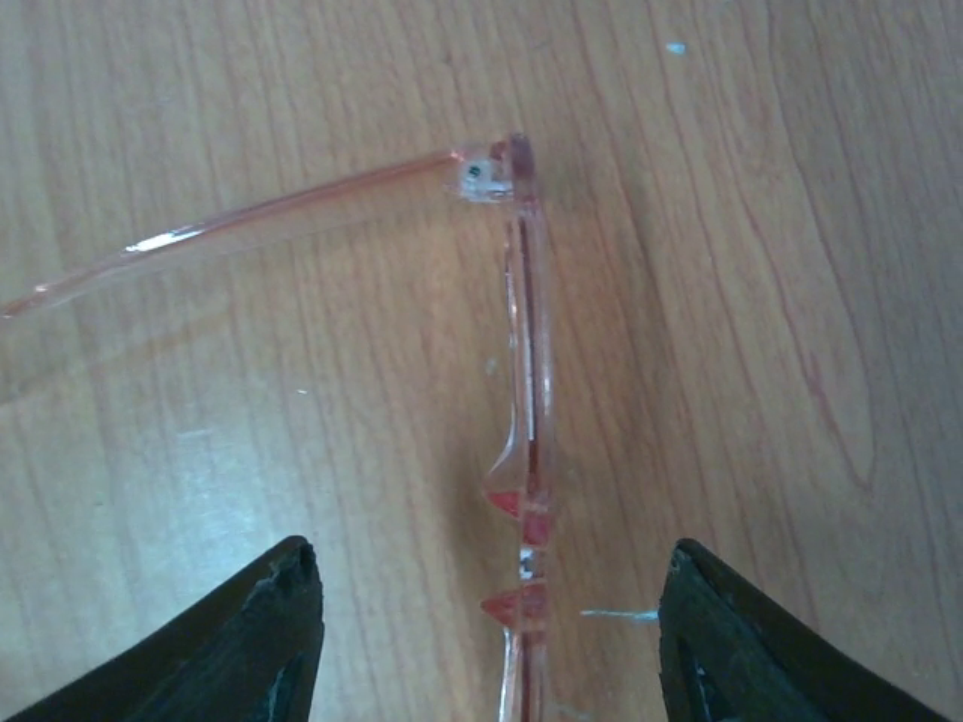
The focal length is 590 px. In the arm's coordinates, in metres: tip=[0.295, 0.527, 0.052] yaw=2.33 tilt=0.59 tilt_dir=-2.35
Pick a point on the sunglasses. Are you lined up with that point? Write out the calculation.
Sunglasses: pixel (521, 376)
Going straight down, the gripper lands at: (495, 521)
Offset right in the picture ≈ 0.006 m
Offset up in the picture ≈ 0.031 m
Picture right, in the arm's axes = (cos(yaw), sin(yaw)) = (cos(2.33), sin(2.33)) = (-0.688, 0.725)
Picture up, in the arm's axes = (-sin(yaw), cos(yaw)) = (-0.725, -0.688)
Move = offset right * picture right + offset up * picture up = 0.006 * (-0.688, 0.725) + 0.031 * (-0.725, -0.688) = (-0.027, -0.017) m
Goal = tip + move = (0.295, 0.527) + (-0.027, -0.017) = (0.268, 0.510) m
Distance to move = sqrt((-0.027)^2 + (-0.017)^2) = 0.032 m
Lined up (within 0.02 m)? 0.032 >= 0.02, so no
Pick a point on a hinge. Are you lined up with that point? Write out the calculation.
Hinge: pixel (483, 167)
Going straight down, the gripper lands at: (495, 521)
Offset right in the picture ≈ -0.001 m
Offset up in the picture ≈ 0.081 m
Picture right, in the arm's axes = (cos(yaw), sin(yaw)) = (cos(2.33), sin(2.33)) = (-0.688, 0.725)
Picture up, in the arm's axes = (-sin(yaw), cos(yaw)) = (-0.725, -0.688)
Move = offset right * picture right + offset up * picture up = -0.001 * (-0.688, 0.725) + 0.081 * (-0.725, -0.688) = (-0.058, -0.056) m
Goal = tip + move = (0.295, 0.527) + (-0.058, -0.056) = (0.237, 0.471) m
Distance to move = sqrt((-0.058)^2 + (-0.056)^2) = 0.081 m
Lined up (within 0.02 m)? 0.081 >= 0.02, so no
